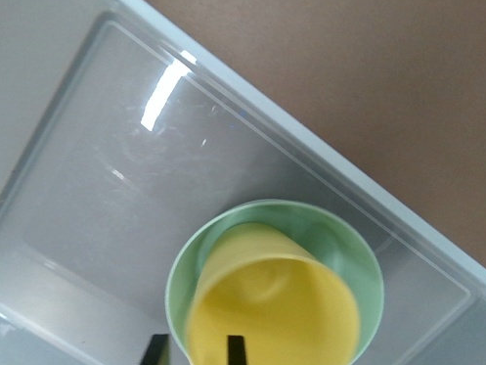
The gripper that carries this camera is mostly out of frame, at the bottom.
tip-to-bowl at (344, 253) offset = Right by 8.6 centimeters / up by 3.2 centimeters / forward by 7.0 centimeters.
